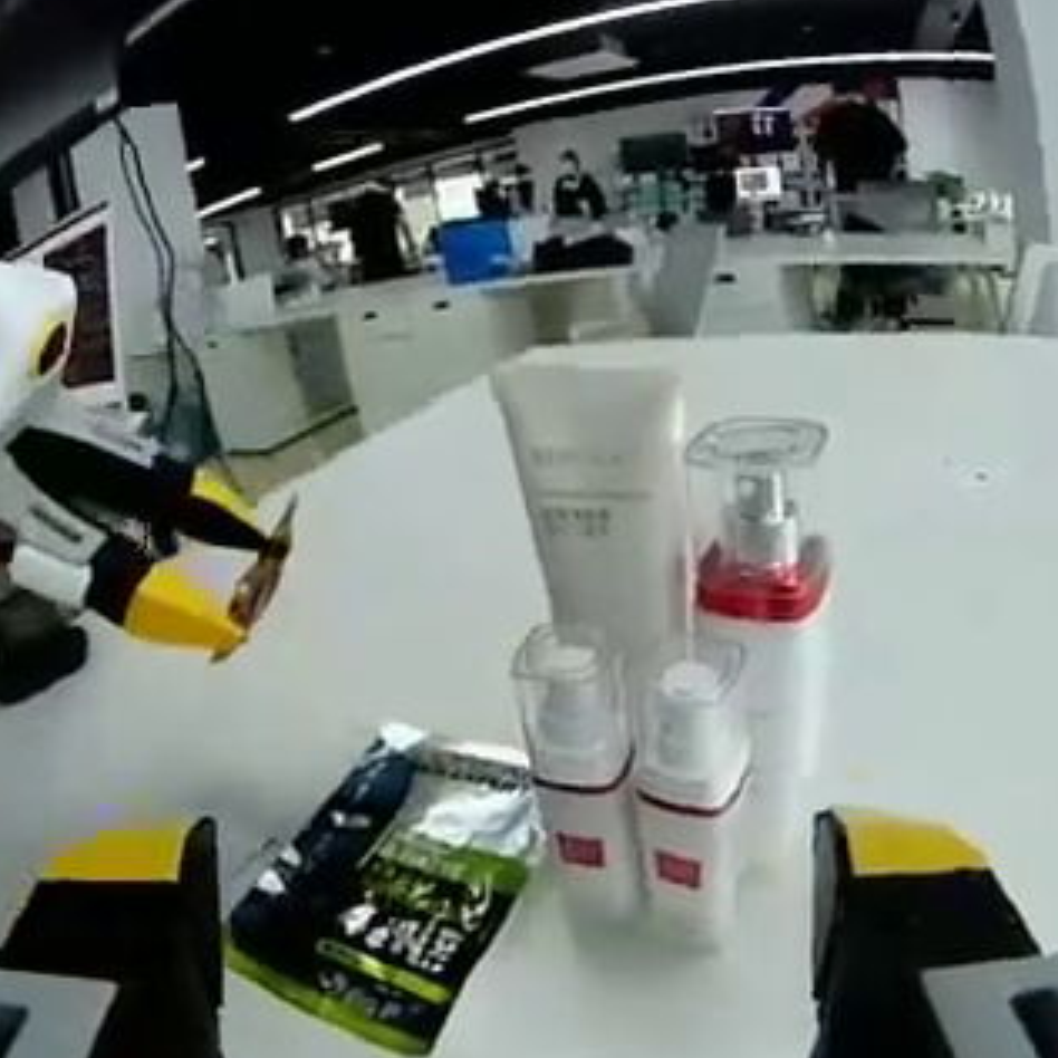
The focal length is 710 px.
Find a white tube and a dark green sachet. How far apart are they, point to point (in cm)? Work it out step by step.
White tube: pixel (597, 503), depth: about 22.0 cm
Dark green sachet: pixel (393, 888), depth: about 26.1 cm
Gap across the image: about 17.6 cm
Depth gap = 26.1 - 22.0 = 4.1 cm
Total distance = sqrt(gap across the image^2 + depth gap^2) = sqrt(17.6^2 + 4.1^2) = 18.1 cm
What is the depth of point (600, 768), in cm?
19.5
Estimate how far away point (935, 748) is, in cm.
26.8
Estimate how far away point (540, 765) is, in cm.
20.2
